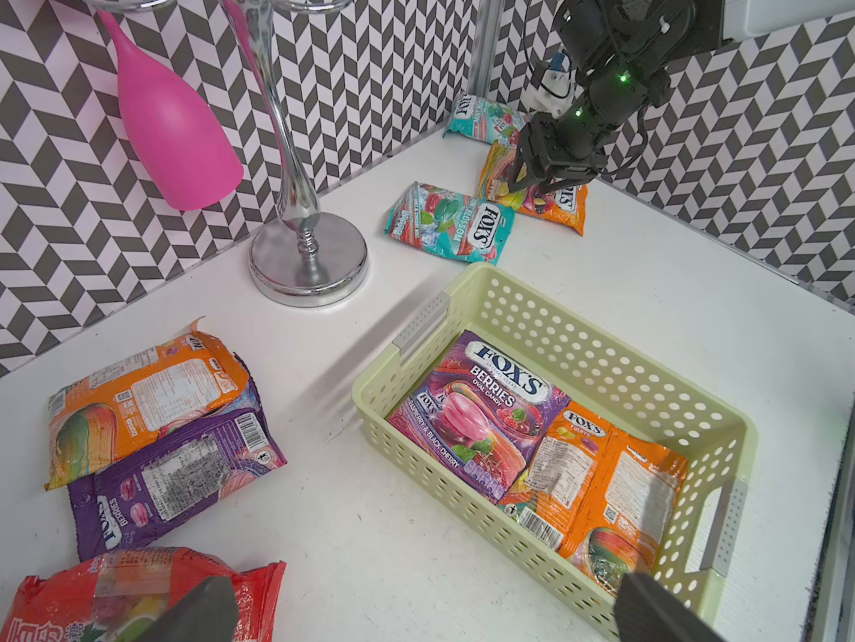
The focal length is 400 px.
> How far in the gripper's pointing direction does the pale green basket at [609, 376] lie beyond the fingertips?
28.5cm
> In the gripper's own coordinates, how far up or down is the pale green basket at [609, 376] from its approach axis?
11.0cm down
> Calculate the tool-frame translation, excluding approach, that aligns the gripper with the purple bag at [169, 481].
19.9cm to the left, 15.8cm down
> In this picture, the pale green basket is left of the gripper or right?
right
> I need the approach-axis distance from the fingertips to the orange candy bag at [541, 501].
19.7cm
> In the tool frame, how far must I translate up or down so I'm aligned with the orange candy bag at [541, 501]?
17.7cm down
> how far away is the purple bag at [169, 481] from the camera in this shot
34.2cm
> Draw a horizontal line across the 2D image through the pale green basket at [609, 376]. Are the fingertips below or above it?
below
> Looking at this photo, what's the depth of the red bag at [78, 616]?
26.0cm
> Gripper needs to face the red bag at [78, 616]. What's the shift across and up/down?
21.2cm to the left, 17.1cm down
